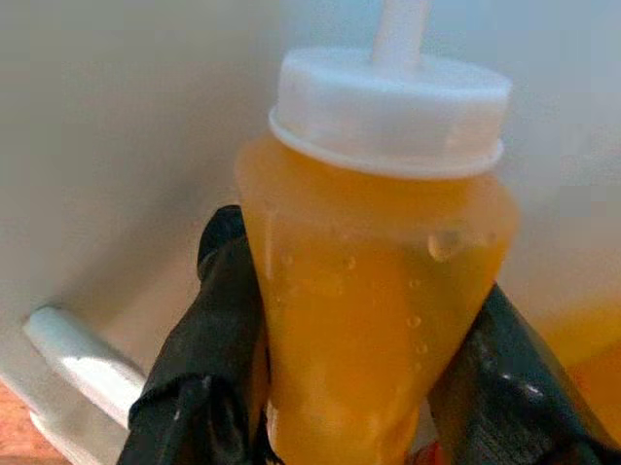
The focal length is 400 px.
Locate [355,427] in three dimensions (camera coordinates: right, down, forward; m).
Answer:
(0.008, 0.033, 0.067)

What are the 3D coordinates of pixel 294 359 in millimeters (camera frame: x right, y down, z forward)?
(-3, 21, 64)

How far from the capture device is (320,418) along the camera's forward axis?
0.066 metres

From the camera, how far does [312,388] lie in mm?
64

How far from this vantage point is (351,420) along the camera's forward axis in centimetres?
6.6

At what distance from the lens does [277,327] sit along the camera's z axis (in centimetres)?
6.4

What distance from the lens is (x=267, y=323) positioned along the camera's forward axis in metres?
0.064

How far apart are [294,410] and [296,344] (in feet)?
0.040

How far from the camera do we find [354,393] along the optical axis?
0.209 ft

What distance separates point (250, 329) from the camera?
0.193 feet

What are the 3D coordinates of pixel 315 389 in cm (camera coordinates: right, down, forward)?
(0.1, 2.6, 6.4)

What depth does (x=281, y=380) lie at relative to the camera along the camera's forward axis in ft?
0.218

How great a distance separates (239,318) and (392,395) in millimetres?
29

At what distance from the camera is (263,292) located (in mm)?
62

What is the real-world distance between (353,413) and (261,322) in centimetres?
2.2

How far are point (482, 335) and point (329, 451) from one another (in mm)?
33
